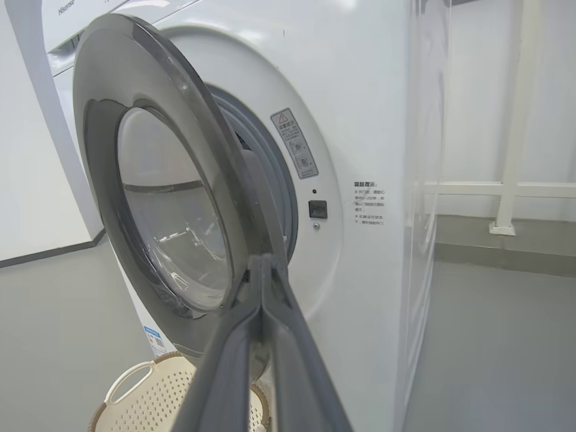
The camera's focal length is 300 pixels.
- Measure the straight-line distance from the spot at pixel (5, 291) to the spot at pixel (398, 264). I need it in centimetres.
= 158.9
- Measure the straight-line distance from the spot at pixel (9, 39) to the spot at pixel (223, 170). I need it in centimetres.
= 158.9
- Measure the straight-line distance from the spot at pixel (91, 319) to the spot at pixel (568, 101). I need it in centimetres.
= 152.6
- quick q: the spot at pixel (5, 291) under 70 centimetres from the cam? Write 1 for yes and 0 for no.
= 0
